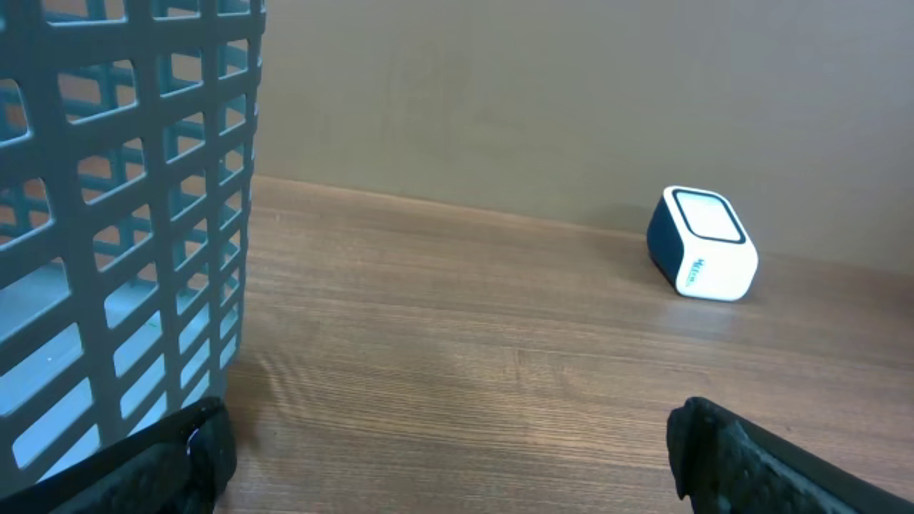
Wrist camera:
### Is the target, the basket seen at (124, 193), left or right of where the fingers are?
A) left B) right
A

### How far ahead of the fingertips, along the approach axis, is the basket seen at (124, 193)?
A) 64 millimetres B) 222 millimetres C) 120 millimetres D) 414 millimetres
A

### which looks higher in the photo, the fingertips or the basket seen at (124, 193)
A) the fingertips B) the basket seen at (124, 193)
B

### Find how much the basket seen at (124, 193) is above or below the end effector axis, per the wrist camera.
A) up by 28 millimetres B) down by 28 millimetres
A

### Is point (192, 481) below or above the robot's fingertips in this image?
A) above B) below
B

